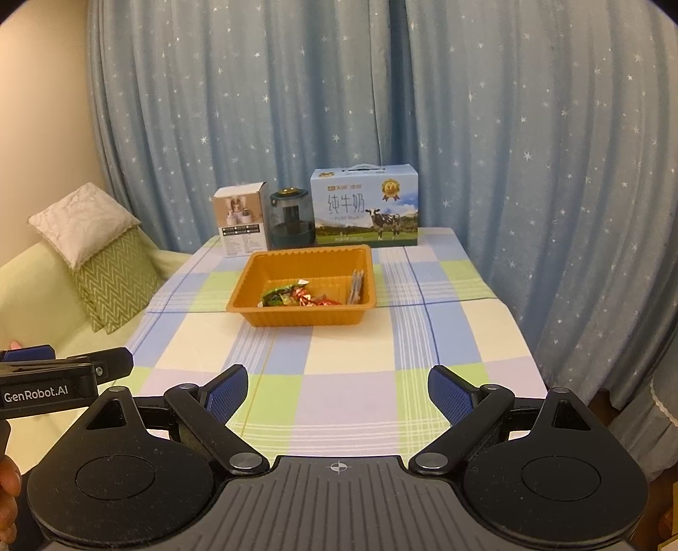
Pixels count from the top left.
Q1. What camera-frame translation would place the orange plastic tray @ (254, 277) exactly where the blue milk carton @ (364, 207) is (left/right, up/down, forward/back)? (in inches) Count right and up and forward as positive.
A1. (+10.0, +7.3, +4.5)

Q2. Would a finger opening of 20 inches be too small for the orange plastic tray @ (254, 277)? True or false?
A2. false

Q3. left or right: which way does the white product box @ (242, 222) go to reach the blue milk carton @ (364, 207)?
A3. right

